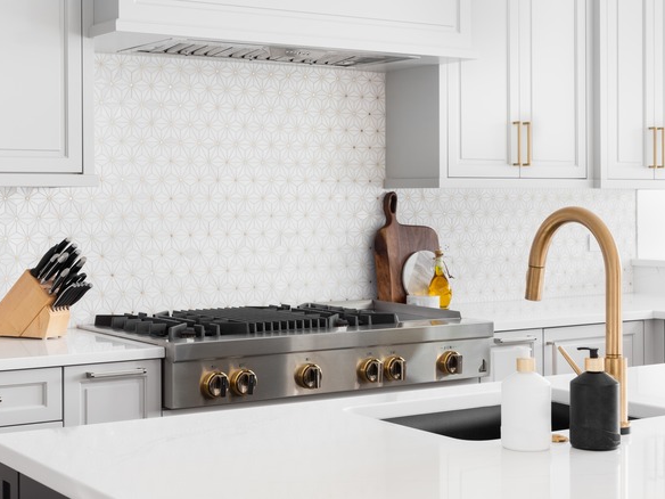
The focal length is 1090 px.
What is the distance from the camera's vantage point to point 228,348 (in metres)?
3.24

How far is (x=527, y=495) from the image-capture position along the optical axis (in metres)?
1.50

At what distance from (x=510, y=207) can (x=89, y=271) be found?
6.38 feet

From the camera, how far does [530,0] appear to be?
4.33m

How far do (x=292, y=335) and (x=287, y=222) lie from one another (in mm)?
905

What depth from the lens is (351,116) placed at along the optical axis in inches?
171

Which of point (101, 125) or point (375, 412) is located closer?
point (375, 412)

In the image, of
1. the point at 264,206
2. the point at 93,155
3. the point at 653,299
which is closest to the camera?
the point at 93,155

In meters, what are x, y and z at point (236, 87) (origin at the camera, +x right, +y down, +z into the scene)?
(-0.36, -0.61, 4.05)

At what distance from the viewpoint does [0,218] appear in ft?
11.8

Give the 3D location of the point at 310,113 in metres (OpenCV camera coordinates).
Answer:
(-0.09, -0.53, 4.24)

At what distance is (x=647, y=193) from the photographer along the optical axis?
5246 mm

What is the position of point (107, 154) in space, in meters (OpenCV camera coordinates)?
(-0.79, -0.33, 3.79)

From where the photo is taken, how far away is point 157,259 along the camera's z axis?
12.9 feet

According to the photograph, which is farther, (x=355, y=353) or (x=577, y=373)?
(x=355, y=353)

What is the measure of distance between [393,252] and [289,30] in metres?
1.13

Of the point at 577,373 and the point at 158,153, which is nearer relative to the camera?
the point at 577,373

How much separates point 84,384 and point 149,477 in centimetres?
160

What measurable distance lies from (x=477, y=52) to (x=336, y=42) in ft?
2.10

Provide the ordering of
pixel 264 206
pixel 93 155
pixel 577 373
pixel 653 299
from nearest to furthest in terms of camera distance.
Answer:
pixel 577 373 < pixel 93 155 < pixel 264 206 < pixel 653 299

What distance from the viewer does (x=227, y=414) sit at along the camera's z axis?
2.07 metres

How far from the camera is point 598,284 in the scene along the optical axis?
511cm

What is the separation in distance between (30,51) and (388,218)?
169 cm
